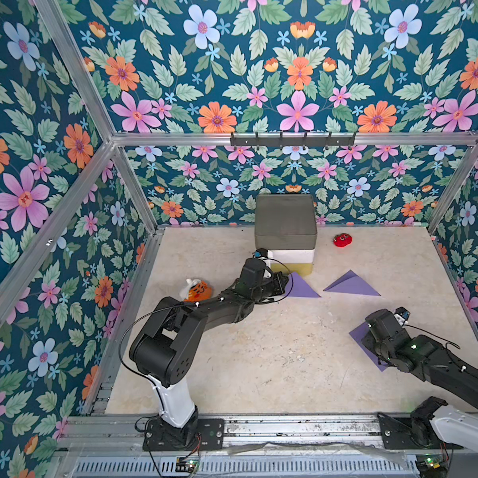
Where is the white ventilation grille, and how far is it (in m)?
(365, 467), 0.712 m
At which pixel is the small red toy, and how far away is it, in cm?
(343, 239), 114.1 cm
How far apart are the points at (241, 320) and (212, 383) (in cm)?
24.8
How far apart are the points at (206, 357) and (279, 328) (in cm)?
24.4
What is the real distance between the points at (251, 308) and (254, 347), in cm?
19.6
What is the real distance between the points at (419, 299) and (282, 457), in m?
0.659
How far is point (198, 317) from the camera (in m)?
0.512
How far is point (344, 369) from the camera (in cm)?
86.1
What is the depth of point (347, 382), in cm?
84.1
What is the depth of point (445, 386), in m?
0.552
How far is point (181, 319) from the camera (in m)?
0.543
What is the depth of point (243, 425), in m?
0.771
